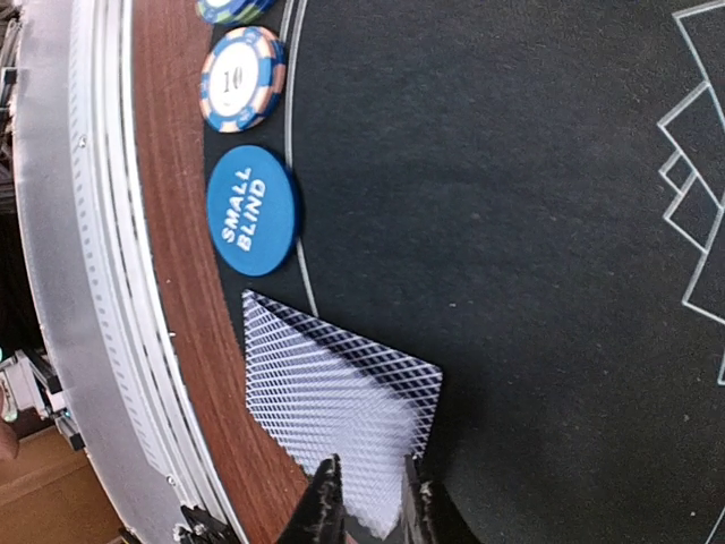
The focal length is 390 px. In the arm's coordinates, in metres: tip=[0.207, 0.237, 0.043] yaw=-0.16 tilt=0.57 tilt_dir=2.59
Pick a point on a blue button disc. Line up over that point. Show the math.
Blue button disc: at (253, 195)
Going straight down, the gripper lands at: (414, 428)
Offset right in the image: about -0.063 m
Offset up in the image: about 0.072 m
Image right, in the arm's axes = (cos(yaw), sin(yaw)) = (cos(-0.16), sin(-0.16)) = (0.987, -0.159)
Image up, in the arm's axes = (-sin(yaw), cos(yaw)) = (0.159, 0.987)
Move = offset right * image right + offset up * image up = -0.063 * (0.987, -0.159) + 0.072 * (0.159, 0.987) = (-0.051, 0.081) m
Target = tip + move = (0.207, 0.237) + (-0.051, 0.081) = (0.156, 0.318) m
Length of the move = sqrt((-0.051)^2 + 0.081^2) = 0.096 m
Lined up already (within 0.02 m)? 0.096 >= 0.02, so no
